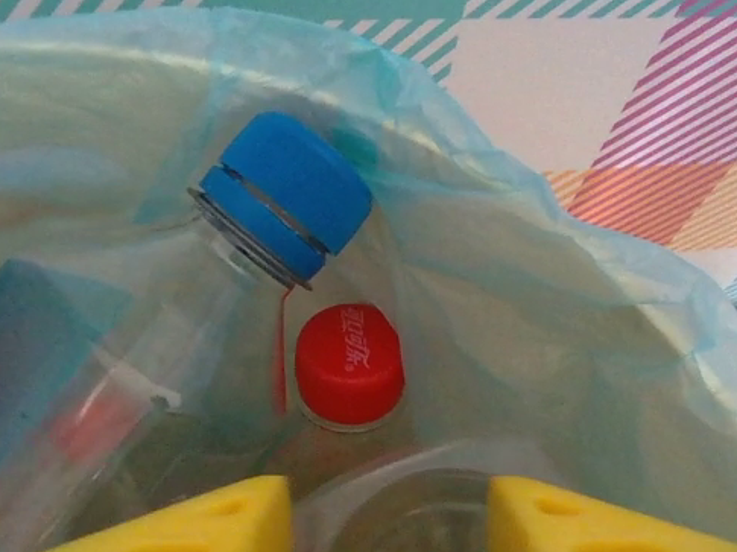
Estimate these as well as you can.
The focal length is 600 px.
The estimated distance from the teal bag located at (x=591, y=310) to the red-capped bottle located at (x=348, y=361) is 6.5 centimeters.
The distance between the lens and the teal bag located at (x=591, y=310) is 10.4 centimeters.
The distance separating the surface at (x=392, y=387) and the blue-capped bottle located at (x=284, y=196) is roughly 6.4 centimeters.
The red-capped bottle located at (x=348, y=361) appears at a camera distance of 15.0 centimeters.
